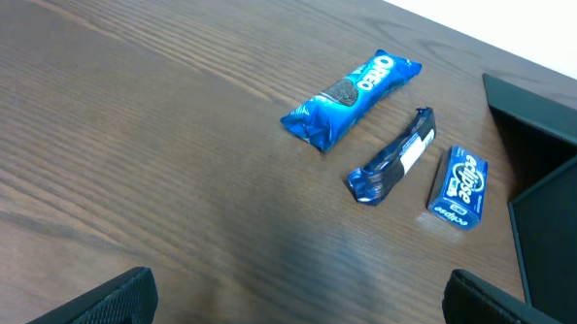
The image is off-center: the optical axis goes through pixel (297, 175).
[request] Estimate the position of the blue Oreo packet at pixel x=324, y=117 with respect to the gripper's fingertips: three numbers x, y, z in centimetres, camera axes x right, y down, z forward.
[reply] (2.3, -8.0, 16.4)
